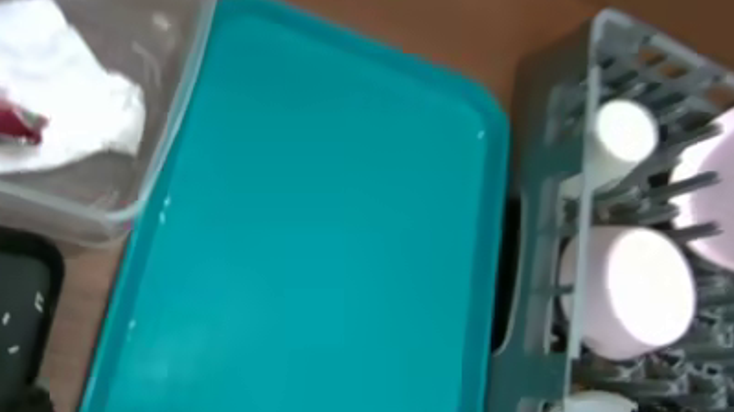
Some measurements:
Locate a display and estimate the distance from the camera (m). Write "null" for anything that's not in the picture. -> null
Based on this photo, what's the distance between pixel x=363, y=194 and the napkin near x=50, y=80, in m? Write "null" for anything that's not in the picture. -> approx. 0.253 metres
